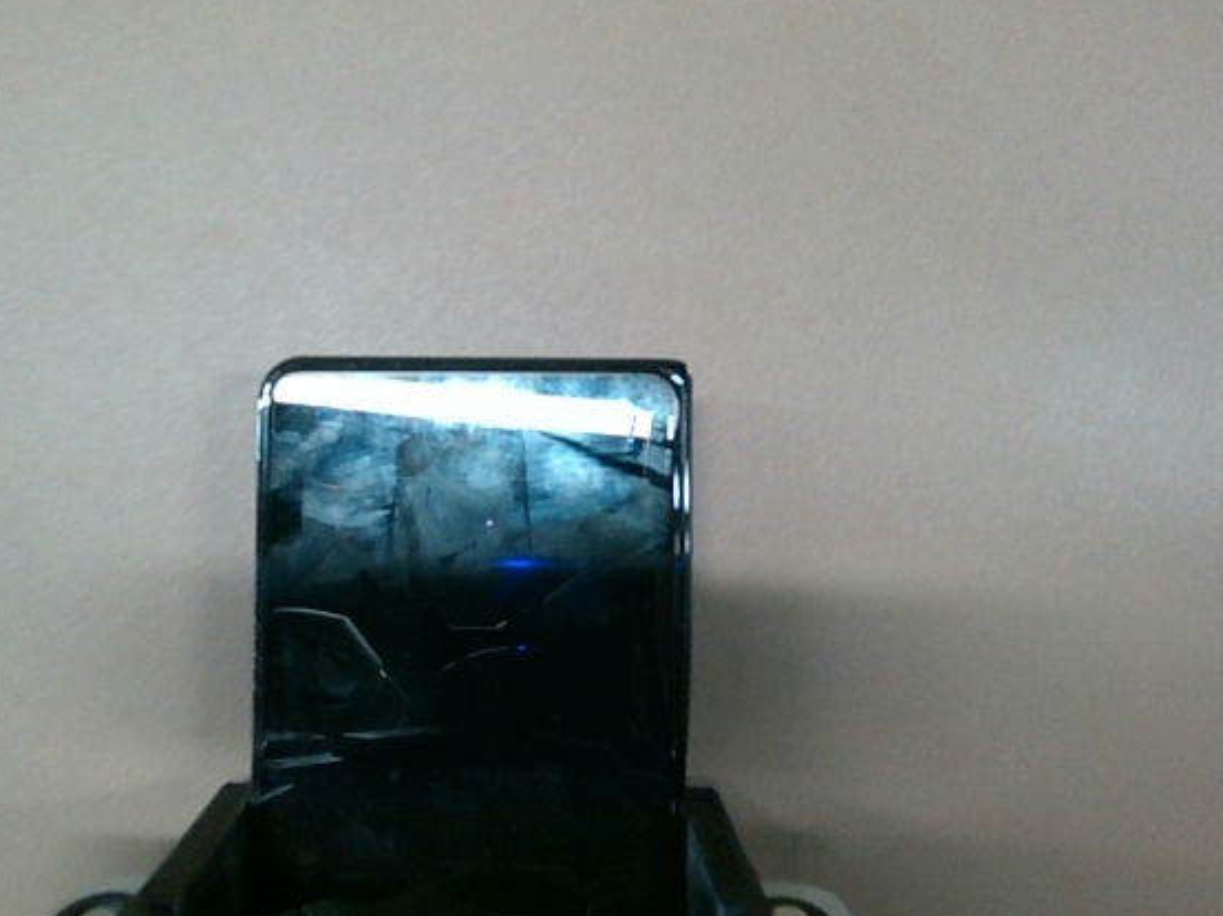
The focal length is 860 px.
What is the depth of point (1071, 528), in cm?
16.3
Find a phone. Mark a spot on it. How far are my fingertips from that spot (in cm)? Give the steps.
Where the fingertips would meet: pixel (469, 818), depth ~ 16.4 cm
Phone: pixel (469, 749), depth ~ 13.1 cm
Ahead = object depth - fingertip depth = 13.1 - 16.4 = -3.3 cm
Right of the fingertips ~ 0.2 cm
Down from the fingertips ~ -2.3 cm
Distance = sqrt(ahead**2 + right**2 + down**2) = sqrt((-3.3)**2 + 0.2**2 + (-2.3)**2) = 4.0 cm
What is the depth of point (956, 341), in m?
0.162
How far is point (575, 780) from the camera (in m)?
0.131
